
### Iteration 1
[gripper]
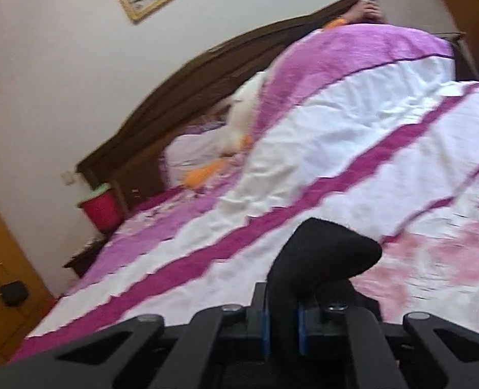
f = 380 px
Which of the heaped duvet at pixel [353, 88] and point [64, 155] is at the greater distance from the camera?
Point [64, 155] is more distant.
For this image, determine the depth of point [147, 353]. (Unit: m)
About 0.08 m.

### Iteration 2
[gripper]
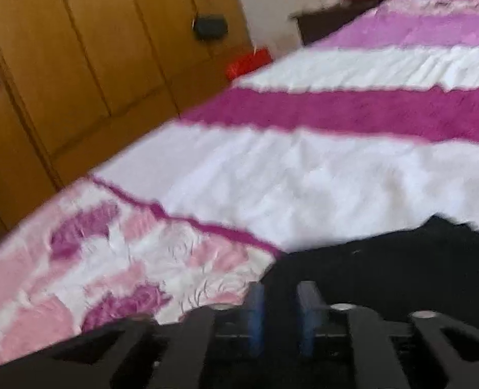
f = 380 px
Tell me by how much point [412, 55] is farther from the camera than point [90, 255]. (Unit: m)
0.28 m.
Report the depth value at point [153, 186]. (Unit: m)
0.52 m.

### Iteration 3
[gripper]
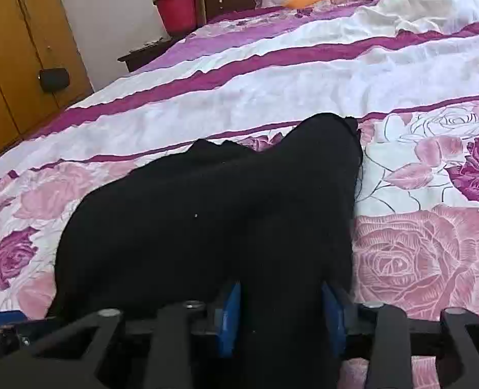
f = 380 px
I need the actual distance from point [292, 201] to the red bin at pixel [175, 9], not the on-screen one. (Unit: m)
I'd say 2.17 m.
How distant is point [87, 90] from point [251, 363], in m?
approx 2.92 m
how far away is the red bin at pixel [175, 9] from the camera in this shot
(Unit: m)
Roughly 2.01 m.
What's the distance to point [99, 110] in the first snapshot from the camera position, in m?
Approximately 2.35 m.
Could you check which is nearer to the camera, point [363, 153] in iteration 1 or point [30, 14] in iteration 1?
The nearer one is point [363, 153] in iteration 1.
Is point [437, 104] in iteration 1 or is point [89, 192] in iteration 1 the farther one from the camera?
Point [89, 192] in iteration 1 is deeper.
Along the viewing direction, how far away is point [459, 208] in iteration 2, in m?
Its depth is about 0.27 m.
